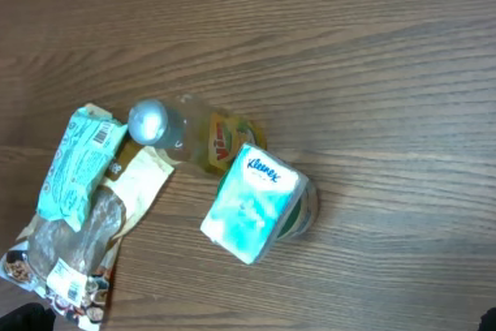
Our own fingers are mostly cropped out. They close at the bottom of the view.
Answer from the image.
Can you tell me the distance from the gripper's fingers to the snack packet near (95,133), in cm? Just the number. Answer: 42.2
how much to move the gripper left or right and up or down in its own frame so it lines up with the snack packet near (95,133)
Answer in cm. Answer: left by 19.9, down by 8.1
